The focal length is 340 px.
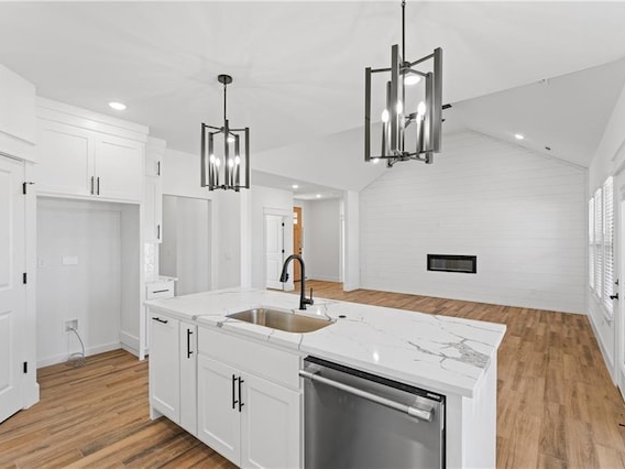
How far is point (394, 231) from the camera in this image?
8.59 m

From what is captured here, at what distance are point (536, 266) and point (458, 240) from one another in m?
1.50

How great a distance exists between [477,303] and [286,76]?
6467 mm

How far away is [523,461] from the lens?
2243 mm

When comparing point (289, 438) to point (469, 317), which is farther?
point (469, 317)

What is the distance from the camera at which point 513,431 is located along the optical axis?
2.59m

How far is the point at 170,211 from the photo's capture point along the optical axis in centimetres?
620

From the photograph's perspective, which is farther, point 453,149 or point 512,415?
point 453,149

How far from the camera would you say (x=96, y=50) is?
7.50 ft

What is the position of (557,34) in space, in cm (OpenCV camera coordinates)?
(152, -125, 221)

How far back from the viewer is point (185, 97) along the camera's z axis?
315 cm

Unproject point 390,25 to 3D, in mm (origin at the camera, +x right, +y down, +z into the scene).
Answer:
(473, -1281, 2126)

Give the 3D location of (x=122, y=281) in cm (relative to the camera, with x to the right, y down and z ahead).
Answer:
(-237, 58, 416)

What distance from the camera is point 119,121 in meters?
3.62

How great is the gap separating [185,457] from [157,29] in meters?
2.71

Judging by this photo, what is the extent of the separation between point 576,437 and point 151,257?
438 centimetres

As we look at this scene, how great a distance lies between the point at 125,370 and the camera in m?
3.53

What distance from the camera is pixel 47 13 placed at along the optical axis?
1.90 meters

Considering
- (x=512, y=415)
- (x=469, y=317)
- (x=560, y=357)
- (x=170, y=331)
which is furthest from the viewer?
(x=469, y=317)

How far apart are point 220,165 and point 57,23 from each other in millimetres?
1332

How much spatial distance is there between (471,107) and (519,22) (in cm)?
351

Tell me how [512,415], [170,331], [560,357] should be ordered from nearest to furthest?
[170,331] → [512,415] → [560,357]

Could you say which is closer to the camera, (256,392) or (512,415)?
(256,392)
